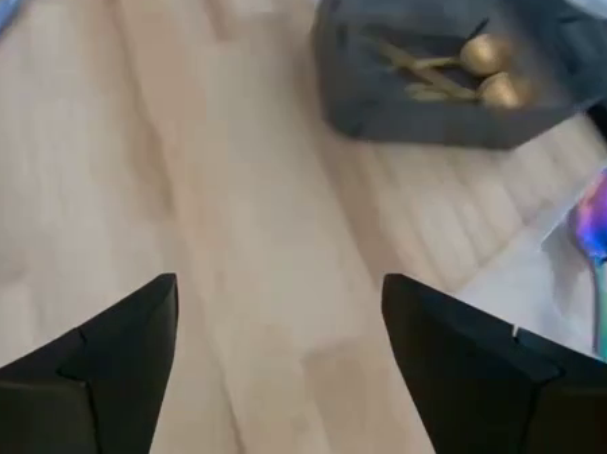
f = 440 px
> Looking down the gripper's axis, how far ahead of the tips is the purple-bowled teal-handled spoon at <604, 222> (cm)?
18.6 cm
> How far should you strafe to line up with the purple-bowled teal-handled spoon at <604, 222> (cm)?
24.0 cm to the right
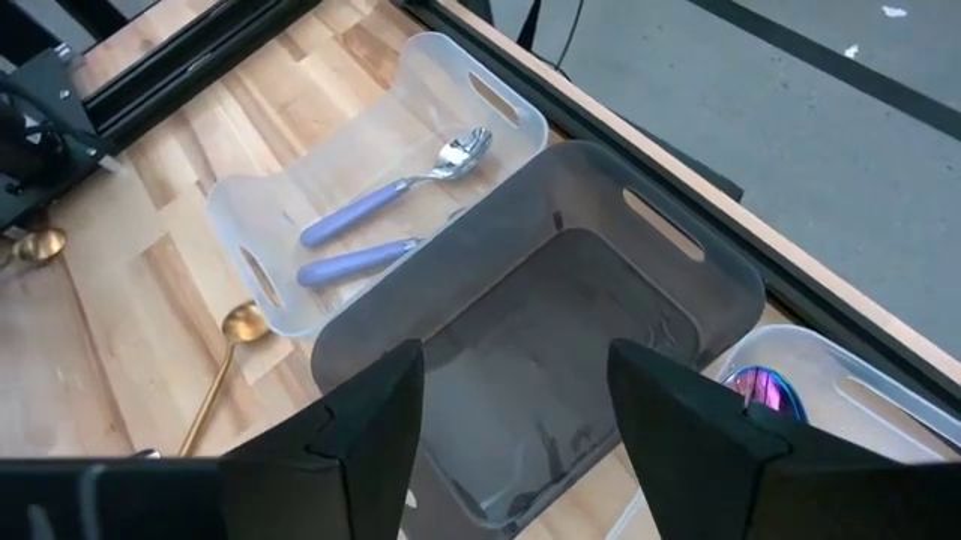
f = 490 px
> Looking down the gripper's axis, how far ahead of the tips is the dark grey plastic bin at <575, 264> (cm)?
21.1 cm
> How far should you strafe to line up with the long handle at <328, 225> (cm)?
12.5 cm to the left
